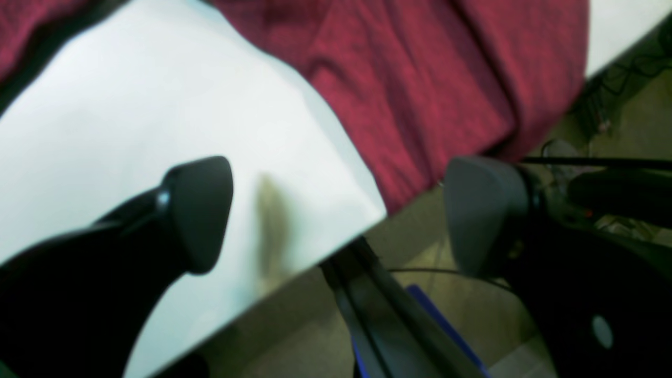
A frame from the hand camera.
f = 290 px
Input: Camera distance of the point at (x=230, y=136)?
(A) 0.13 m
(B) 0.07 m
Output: (A) 0.13 m
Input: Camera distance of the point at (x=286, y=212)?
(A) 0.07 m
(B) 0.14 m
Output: (B) 0.14 m
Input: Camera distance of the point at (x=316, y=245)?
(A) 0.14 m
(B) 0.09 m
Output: (A) 0.14 m
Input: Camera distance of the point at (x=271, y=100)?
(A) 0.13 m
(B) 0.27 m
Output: (A) 0.13 m
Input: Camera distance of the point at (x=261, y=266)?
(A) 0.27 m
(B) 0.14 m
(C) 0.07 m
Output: (B) 0.14 m
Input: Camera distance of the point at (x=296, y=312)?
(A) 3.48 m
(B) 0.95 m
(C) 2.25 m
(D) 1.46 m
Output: (B) 0.95 m
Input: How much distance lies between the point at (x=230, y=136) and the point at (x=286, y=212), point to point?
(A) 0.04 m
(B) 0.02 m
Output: (A) 0.04 m
